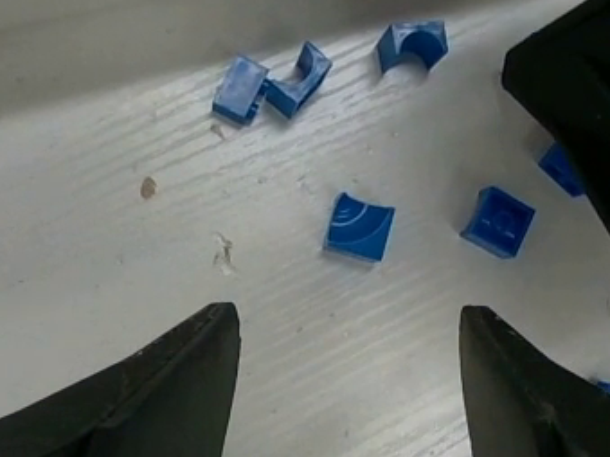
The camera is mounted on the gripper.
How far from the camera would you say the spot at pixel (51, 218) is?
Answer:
0.192 m
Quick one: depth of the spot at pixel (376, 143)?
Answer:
0.207 m
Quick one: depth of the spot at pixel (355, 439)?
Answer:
0.197 m
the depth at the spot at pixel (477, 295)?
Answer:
0.207 m
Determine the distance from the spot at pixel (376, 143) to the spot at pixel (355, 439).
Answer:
0.086 m
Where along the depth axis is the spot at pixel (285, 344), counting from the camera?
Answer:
0.197 m
